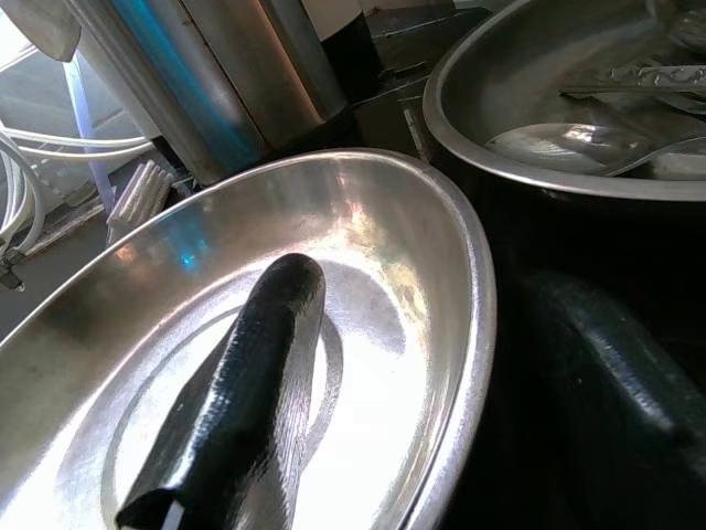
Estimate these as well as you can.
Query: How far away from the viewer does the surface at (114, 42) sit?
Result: 232 mm
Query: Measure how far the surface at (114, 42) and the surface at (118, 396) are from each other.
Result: 182 mm
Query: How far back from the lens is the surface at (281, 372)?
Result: 63 mm
